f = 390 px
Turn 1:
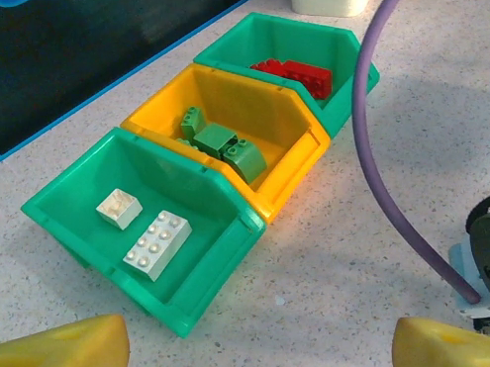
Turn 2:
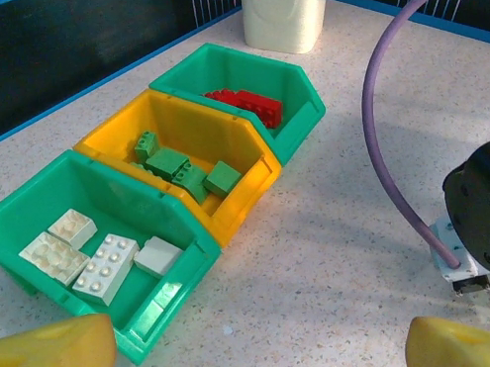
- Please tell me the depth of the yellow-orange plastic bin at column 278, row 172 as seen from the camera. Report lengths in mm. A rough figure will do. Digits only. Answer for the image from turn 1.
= 366
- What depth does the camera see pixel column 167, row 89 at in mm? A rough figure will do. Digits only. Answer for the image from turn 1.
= 425
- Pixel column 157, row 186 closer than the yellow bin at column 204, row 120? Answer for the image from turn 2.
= yes
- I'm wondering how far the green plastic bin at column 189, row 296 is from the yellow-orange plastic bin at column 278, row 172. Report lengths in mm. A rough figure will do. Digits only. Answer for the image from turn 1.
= 140
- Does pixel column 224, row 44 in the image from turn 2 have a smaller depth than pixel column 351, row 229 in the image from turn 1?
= no
